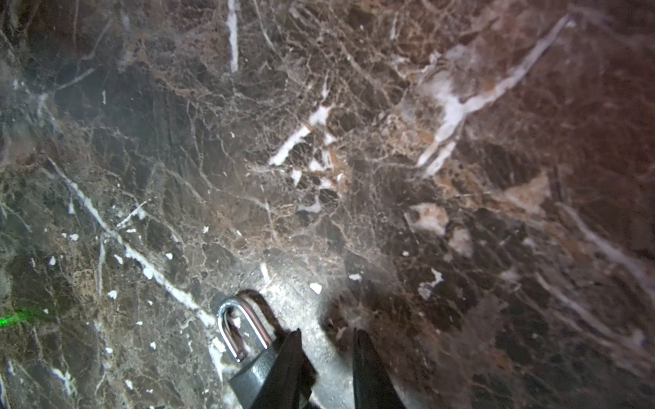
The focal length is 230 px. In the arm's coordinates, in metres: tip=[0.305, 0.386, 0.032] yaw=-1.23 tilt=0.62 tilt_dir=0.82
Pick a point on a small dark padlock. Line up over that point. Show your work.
Small dark padlock: at (264, 385)
Spot straight below the gripper: (332, 328)
Gap right in the picture ~ -0.007 m
Gap up in the picture ~ 0.002 m
Picture right, in the arm's axes = (cos(yaw), sin(yaw)) = (cos(-1.23), sin(-1.23)) = (0.334, -0.942)
Picture up, in the arm's axes = (-sin(yaw), cos(yaw)) = (0.942, 0.334)
Move = gap right * picture right + gap up * picture up = -0.007 * (0.334, -0.942) + 0.002 * (0.942, 0.334) = (0.000, 0.007) m
New position = tip + move = (0.305, 0.386) + (0.000, 0.007) = (0.305, 0.393) m
Length of the move = sqrt(0.000**2 + 0.007**2) = 0.007 m
Lined up before the move (within 0.02 m)? 0.007 < 0.02, so yes
